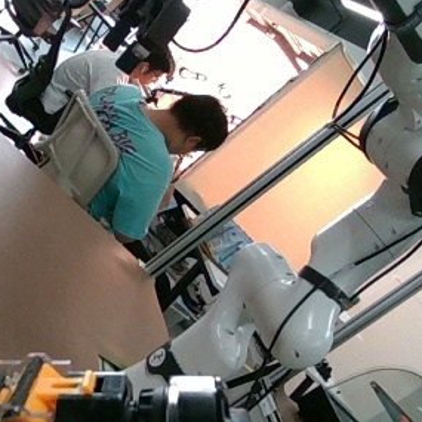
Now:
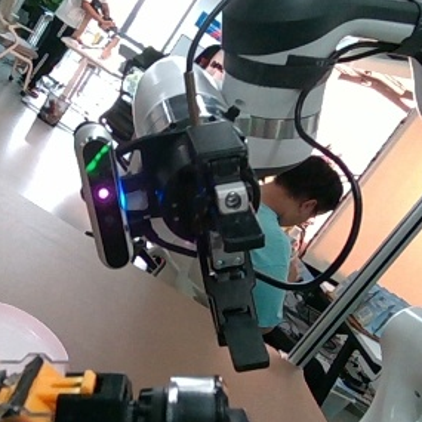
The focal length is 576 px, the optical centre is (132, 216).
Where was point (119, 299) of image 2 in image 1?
[7, 184]
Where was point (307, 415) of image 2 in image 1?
[151, 315]
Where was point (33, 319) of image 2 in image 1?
out of view
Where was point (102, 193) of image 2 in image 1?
moved
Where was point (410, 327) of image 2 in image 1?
[254, 256]
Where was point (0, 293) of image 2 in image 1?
out of view
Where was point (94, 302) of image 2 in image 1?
out of view
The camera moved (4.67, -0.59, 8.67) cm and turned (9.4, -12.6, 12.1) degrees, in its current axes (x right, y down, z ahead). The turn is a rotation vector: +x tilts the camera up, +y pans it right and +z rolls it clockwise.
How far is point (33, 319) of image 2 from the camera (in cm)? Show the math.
In image 1: out of view, so can't triangulate
Depth ≈ 94.6 cm
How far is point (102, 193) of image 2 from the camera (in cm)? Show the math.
In image 1: it moved, so can't triangulate
Depth ≈ 38.7 cm
